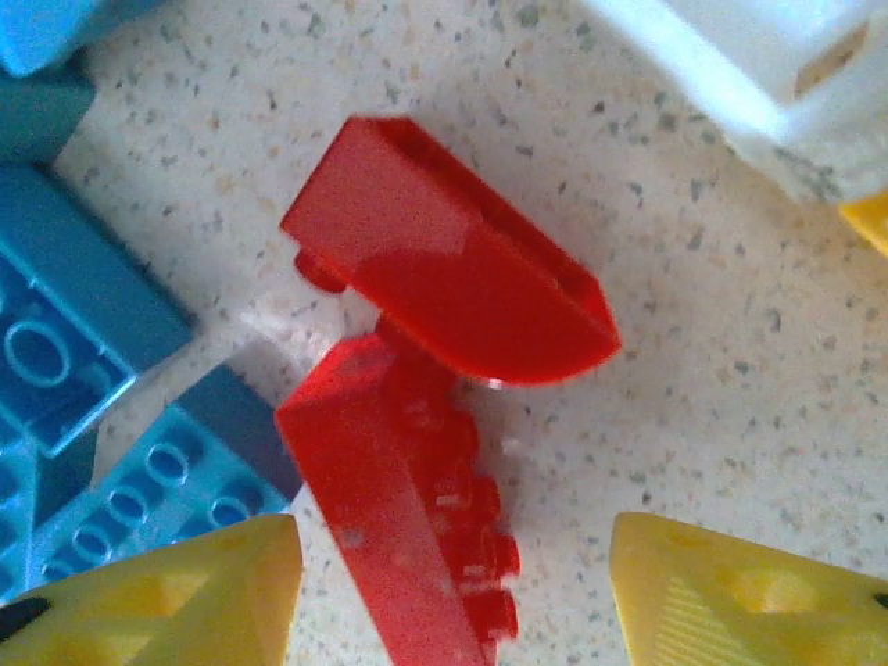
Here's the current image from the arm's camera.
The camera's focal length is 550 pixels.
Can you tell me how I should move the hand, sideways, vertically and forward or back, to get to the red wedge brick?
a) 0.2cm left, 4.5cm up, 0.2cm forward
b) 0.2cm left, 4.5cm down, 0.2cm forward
a
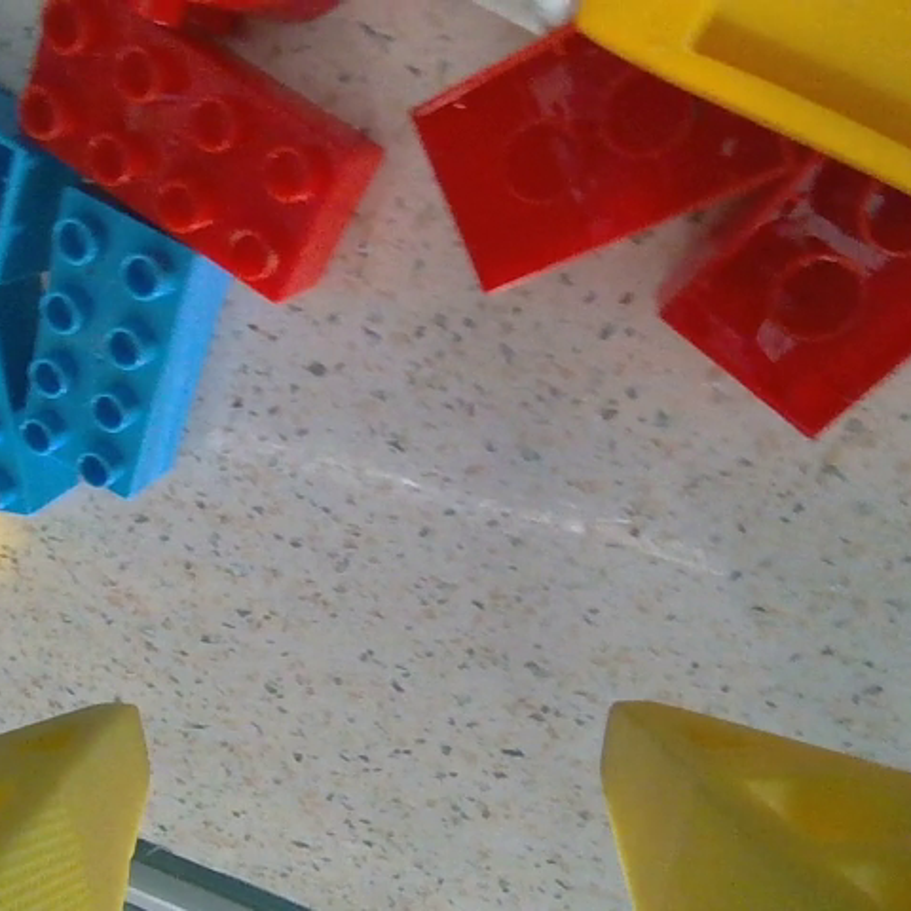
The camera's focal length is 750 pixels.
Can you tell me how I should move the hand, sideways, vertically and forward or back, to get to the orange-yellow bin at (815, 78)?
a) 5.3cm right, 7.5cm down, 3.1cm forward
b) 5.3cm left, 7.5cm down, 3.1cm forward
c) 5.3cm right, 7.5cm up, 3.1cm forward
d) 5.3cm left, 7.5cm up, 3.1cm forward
c
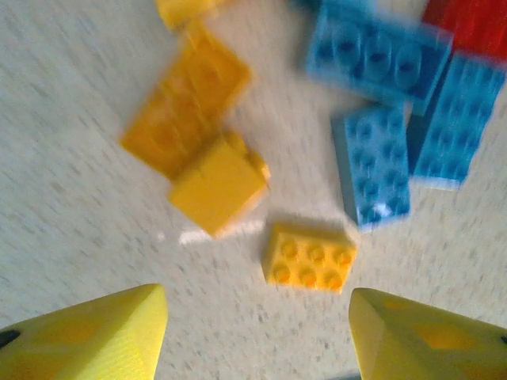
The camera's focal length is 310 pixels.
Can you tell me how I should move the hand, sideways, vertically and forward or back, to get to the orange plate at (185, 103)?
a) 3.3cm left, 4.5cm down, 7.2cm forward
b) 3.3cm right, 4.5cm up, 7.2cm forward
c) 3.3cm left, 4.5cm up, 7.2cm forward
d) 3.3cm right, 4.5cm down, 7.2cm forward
c
